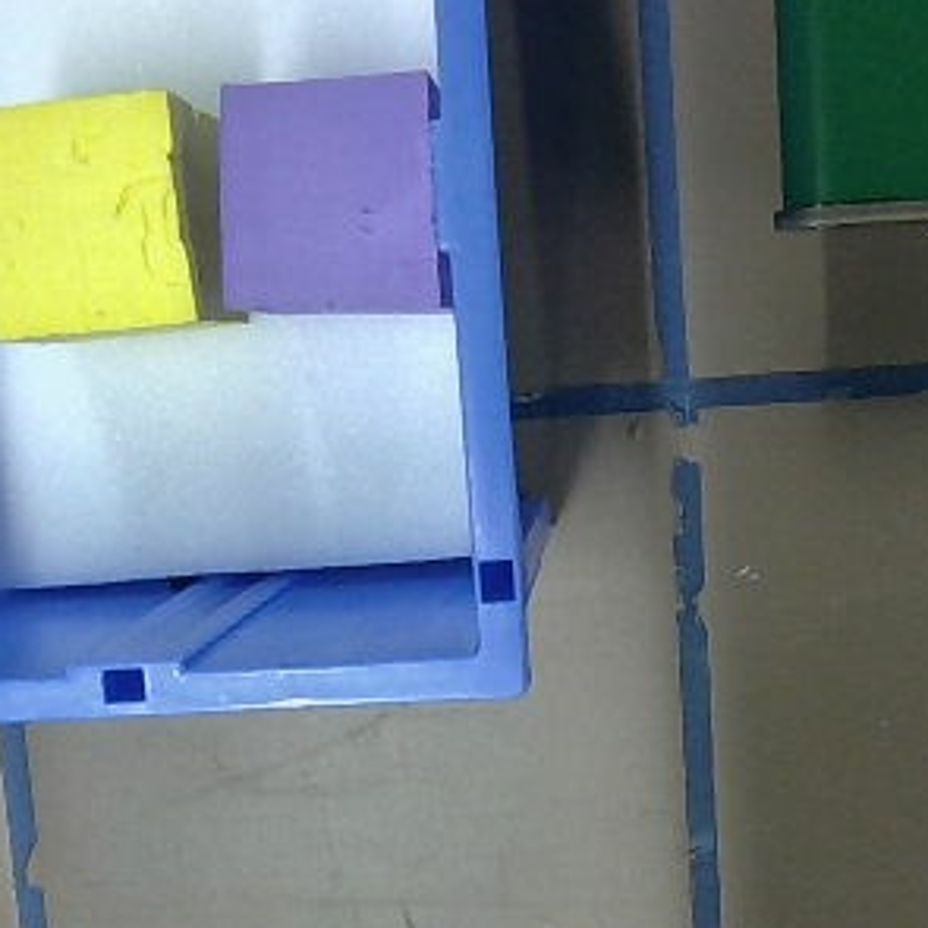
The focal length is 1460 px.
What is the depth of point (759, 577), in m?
0.49
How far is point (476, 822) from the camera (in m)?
0.51
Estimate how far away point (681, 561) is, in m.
0.49
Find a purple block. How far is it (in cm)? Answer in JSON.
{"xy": [331, 228], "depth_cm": 38.5}
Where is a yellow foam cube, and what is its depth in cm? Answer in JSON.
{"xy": [92, 190], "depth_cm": 38.9}
